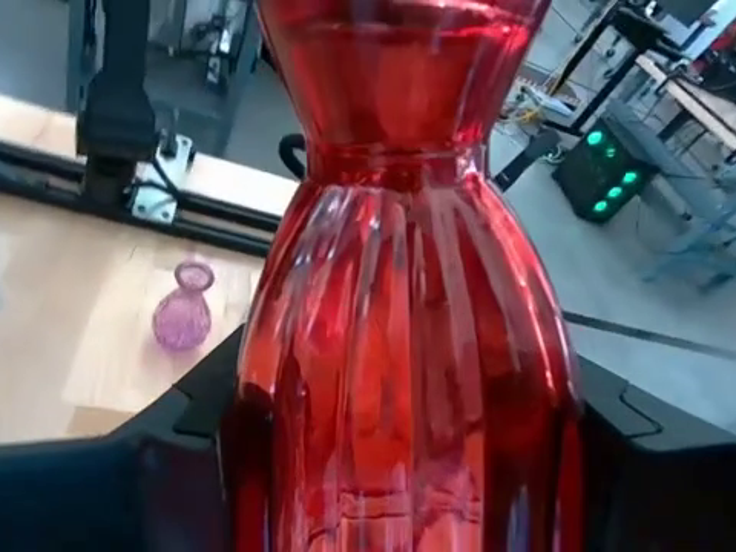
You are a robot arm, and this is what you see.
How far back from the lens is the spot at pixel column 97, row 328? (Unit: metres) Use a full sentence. The estimated depth of the spot at pixel column 97, row 328 from the camera is 0.51 meters.
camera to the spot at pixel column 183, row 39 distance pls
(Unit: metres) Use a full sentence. The estimated depth of the spot at pixel column 183, row 39 from the camera is 2.37 meters.
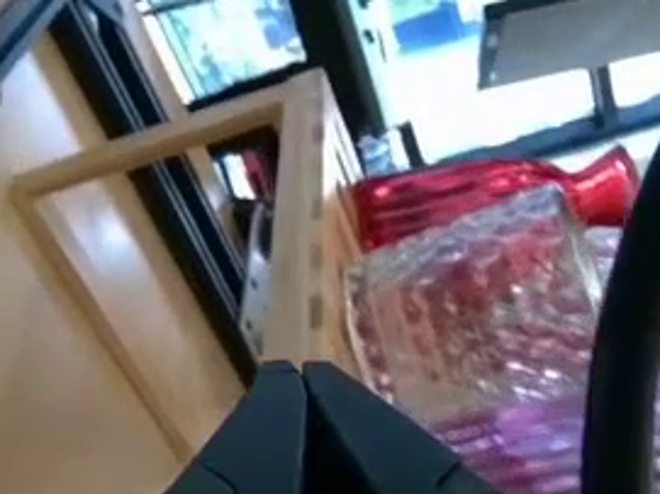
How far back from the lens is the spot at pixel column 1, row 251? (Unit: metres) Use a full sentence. The estimated depth of the spot at pixel column 1, row 251 from the camera is 0.36 meters.
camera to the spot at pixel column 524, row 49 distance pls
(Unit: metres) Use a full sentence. The estimated depth of the spot at pixel column 524, row 49 from the camera is 0.97 meters.
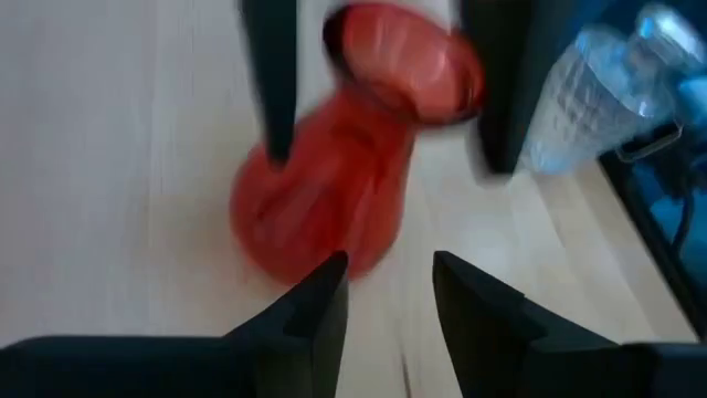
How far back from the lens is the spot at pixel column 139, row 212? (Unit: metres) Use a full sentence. The estimated depth of the spot at pixel column 139, row 212 from the camera is 0.14 meters.
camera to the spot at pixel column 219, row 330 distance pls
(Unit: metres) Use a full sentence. The estimated depth of the spot at pixel column 219, row 330 from the camera is 0.13 meters.
